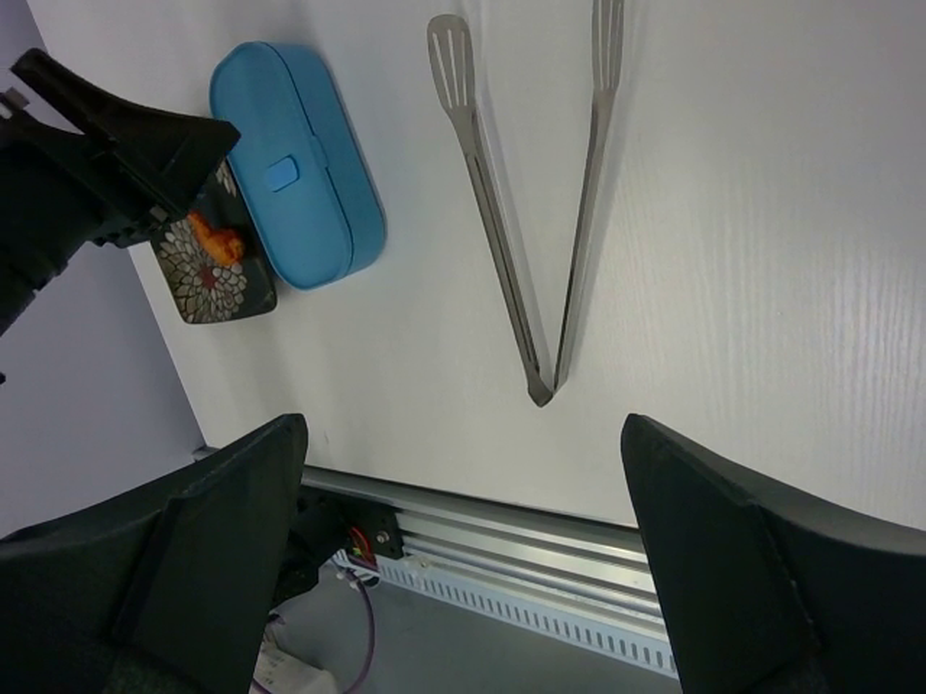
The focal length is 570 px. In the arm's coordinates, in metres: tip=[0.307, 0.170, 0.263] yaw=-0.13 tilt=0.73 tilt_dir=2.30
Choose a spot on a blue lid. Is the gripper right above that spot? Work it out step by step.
Blue lid: at (278, 158)
Spot straight below the gripper: (701, 243)
Offset right in the picture ≈ -0.313 m
Offset up in the picture ≈ 0.039 m
Picture right, in the arm's axes = (cos(yaw), sin(yaw)) = (cos(-0.13), sin(-0.13)) = (0.992, -0.130)
Picture up, in the arm's axes = (-sin(yaw), cos(yaw)) = (0.130, 0.992)
Move = offset right × picture right + offset up × picture up = -0.313 × (0.992, -0.130) + 0.039 × (0.130, 0.992) = (-0.305, 0.079) m
Goal = tip + move = (0.307, 0.170) + (-0.305, 0.079) = (0.002, 0.249) m
Length of the move = √((-0.305)² + 0.079²) = 0.315 m
Lined up (within 0.02 m)? 0.315 ≥ 0.02, so no
